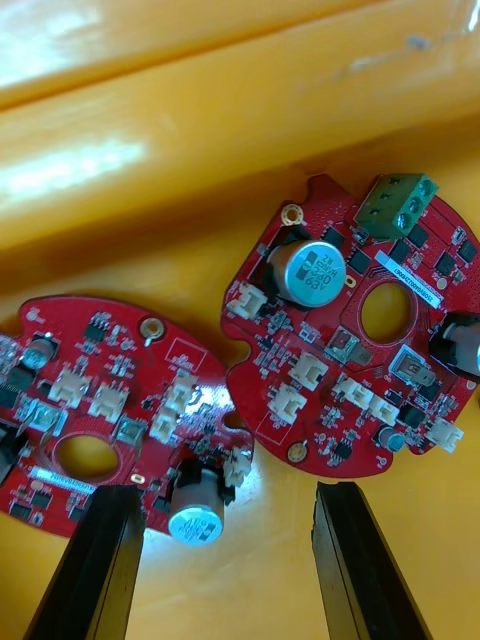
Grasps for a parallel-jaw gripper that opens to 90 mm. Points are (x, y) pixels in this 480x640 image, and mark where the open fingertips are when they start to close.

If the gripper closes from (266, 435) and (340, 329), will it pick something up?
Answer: Yes

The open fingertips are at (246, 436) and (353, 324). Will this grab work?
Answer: Yes

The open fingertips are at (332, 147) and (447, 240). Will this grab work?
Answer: Yes

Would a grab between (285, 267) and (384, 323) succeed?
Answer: No

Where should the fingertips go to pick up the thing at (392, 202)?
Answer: [[345, 172], [424, 239]]

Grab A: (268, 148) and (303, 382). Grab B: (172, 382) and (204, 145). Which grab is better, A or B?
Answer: A

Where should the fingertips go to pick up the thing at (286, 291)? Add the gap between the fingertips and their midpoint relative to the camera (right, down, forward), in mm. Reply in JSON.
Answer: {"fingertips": [[258, 203], [294, 342]], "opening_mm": 39, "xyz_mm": [12, -9, 105]}

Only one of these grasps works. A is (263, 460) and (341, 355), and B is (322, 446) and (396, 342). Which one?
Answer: B

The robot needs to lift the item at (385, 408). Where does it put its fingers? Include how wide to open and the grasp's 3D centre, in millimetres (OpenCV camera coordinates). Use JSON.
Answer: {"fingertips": [[336, 435], [388, 357]], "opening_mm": 28, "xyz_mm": [40, 26, 119]}

